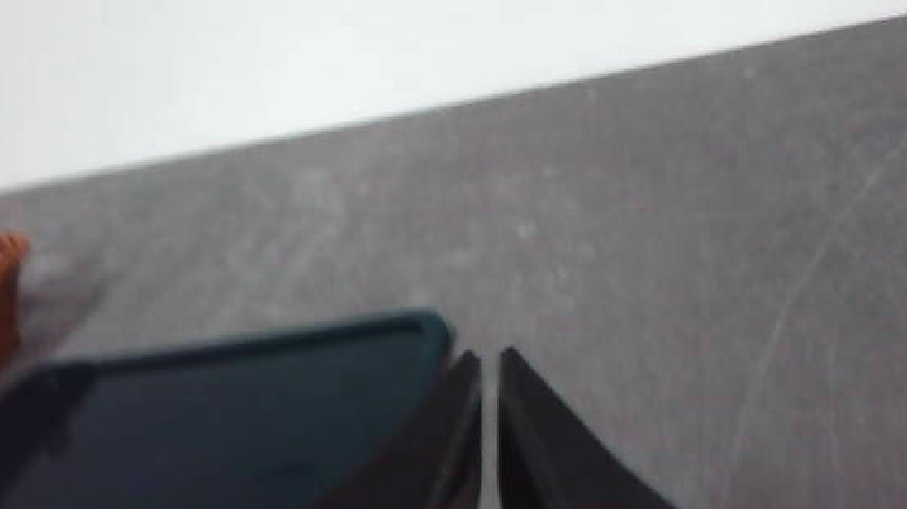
Please report the distance between the fingertips and the dark tray at x=192, y=448. (Unit: meters)
About 0.294 m
